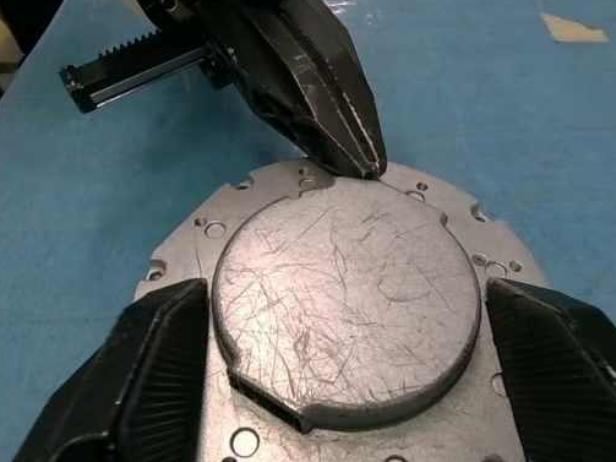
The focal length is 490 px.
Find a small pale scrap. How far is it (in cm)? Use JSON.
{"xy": [563, 30], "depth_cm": 23.9}
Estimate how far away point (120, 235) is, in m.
0.180
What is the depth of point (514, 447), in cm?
8.5
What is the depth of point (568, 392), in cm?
7.3
